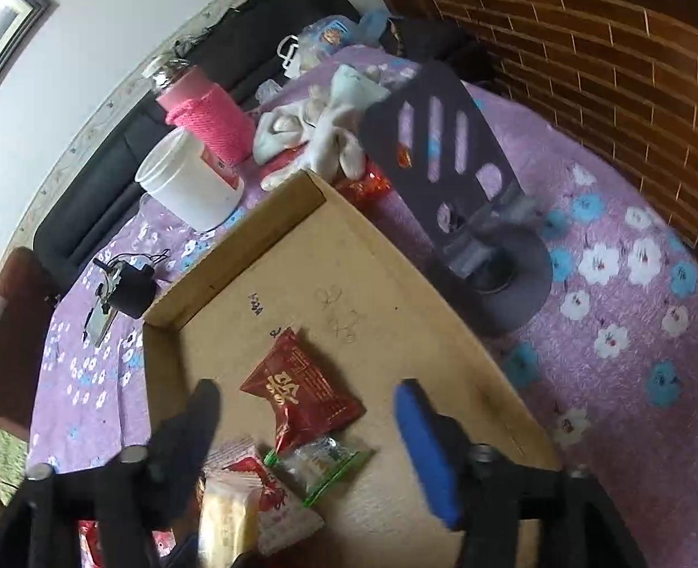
farther from camera (the surface at column 568, row 286 vs the surface at column 122, row 523) ... the surface at column 568, row 286
the surface at column 19, row 362 distance to camera ... 964 mm
the surface at column 309, row 455 depth value ... 164 mm
nearer to lens (the surface at column 171, row 221 / the surface at column 365, row 31) ... the surface at column 171, row 221
the surface at column 368, row 378 distance to camera ... 194 mm
spatial distance the surface at column 365, row 31 to the surface at column 171, row 221 ... 891 mm
